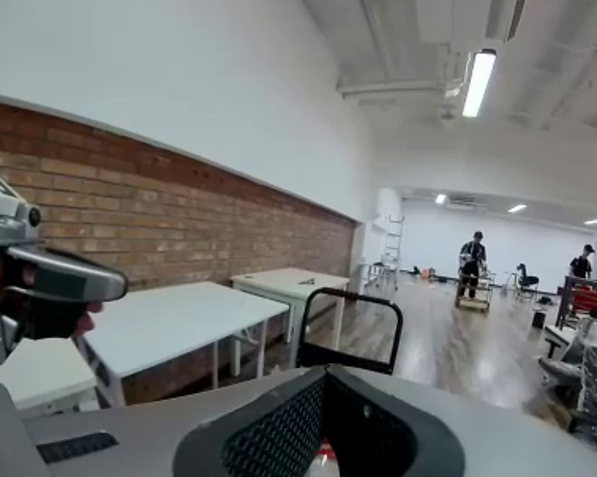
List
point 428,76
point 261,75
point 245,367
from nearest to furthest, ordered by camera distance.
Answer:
point 261,75
point 245,367
point 428,76

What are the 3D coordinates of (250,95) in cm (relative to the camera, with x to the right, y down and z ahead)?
(-30.6, -87.5, 134.7)

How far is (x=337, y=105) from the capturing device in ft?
8.012

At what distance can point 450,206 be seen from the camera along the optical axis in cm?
509.5

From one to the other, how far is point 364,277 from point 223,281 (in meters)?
2.977

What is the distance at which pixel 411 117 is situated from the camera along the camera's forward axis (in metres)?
3.519

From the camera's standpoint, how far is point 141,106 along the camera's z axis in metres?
0.833

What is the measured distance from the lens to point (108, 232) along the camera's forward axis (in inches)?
35.21

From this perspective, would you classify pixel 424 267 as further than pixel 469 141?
Yes

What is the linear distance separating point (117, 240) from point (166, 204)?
0.981ft

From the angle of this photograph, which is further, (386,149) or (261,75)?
(386,149)

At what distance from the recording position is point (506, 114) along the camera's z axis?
2.656 m

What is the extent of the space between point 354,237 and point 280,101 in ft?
9.379

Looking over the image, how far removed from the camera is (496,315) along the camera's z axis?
3527mm

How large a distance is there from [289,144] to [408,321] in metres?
2.879

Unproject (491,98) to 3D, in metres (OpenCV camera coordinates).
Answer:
(2.688, -2.058, 2.496)

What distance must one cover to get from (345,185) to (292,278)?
1.631m

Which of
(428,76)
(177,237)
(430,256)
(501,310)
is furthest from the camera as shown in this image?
(430,256)

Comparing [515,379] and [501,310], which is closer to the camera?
[515,379]

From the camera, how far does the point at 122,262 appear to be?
958 millimetres

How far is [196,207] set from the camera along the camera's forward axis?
1302mm

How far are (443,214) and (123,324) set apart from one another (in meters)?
6.103

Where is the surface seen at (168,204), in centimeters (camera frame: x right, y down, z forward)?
(-66.3, -17.6, 114.5)
